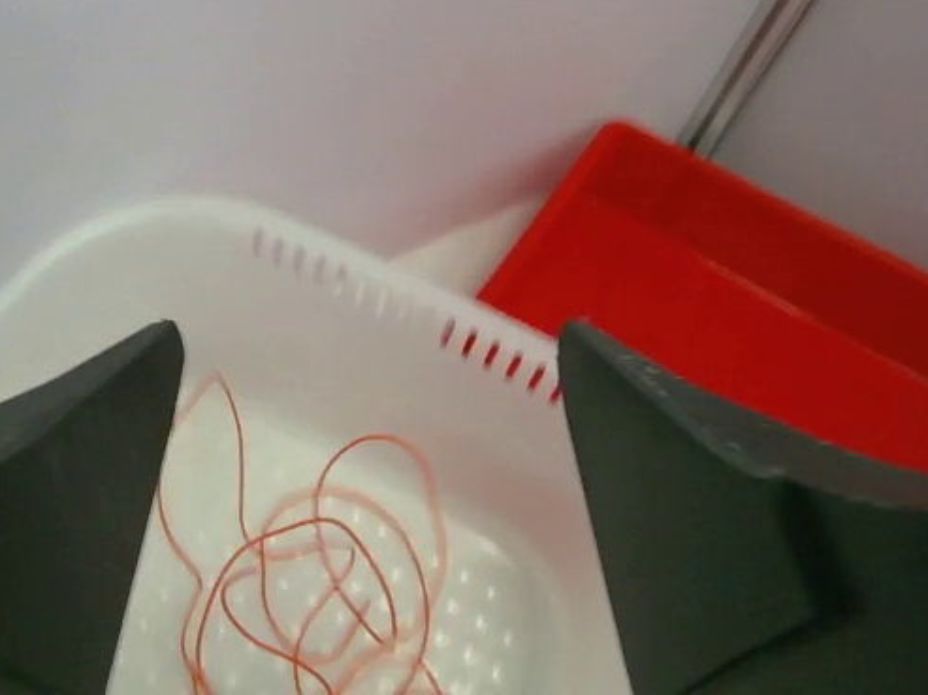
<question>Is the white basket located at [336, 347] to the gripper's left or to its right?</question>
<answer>left</answer>
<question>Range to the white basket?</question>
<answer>40.9 centimeters</answer>
